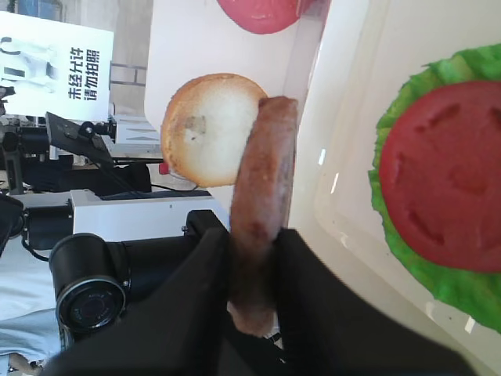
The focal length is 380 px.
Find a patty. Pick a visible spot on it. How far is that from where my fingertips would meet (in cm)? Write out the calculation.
Where the fingertips would meet: pixel (251, 253), depth ~ 12.2 cm
Patty: pixel (262, 189), depth ~ 11.0 cm
Ahead = object depth - fingertip depth = 11.0 - 12.2 = -1.2 cm
Right of the fingertips ~ 0.3 cm
Down from the fingertips ~ -2.1 cm
Straight-line distance = sqrt(ahead**2 + right**2 + down**2) = sqrt((-1.2)**2 + 0.3**2 + (-2.1)**2) = 2.4 cm
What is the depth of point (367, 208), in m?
0.25
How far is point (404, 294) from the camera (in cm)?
22.8
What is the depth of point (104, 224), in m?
0.99
